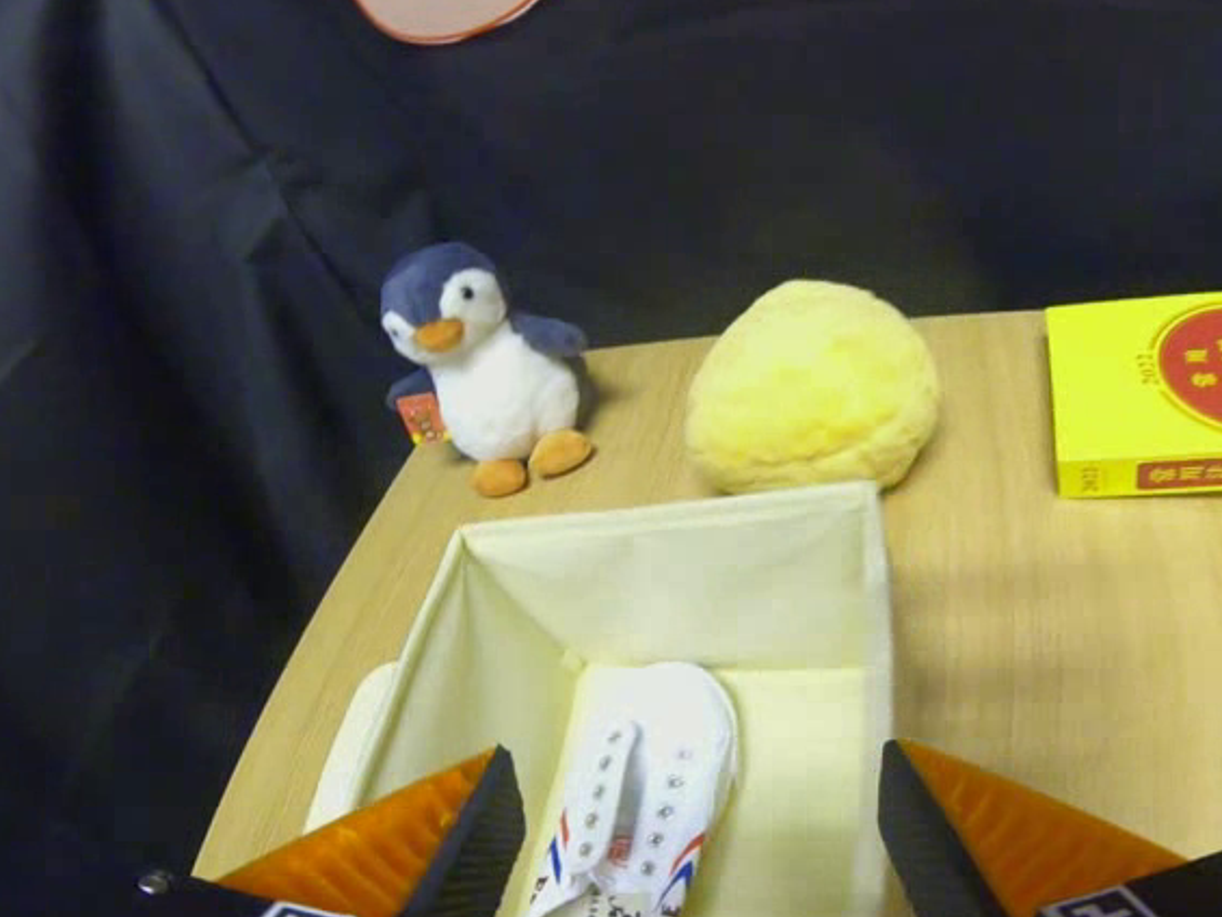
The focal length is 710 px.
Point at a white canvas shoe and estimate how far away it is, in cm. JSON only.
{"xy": [654, 742], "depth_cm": 33.3}
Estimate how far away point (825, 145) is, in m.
0.562
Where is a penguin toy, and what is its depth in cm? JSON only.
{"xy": [489, 353], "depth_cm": 51.1}
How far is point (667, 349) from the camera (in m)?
0.688
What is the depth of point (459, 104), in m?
0.631
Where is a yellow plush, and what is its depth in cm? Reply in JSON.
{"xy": [816, 375], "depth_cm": 40.3}
